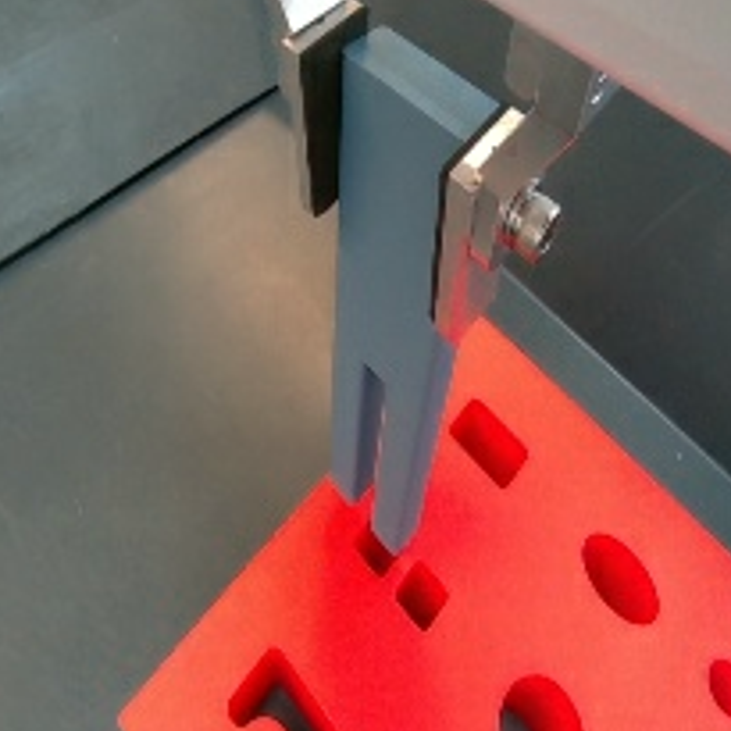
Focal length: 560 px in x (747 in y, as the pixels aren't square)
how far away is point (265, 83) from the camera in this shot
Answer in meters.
around 0.459 m
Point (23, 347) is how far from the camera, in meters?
around 0.329 m
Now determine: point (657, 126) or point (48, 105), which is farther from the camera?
point (48, 105)
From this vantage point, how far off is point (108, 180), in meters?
around 0.388 m
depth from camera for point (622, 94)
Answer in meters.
around 0.321 m
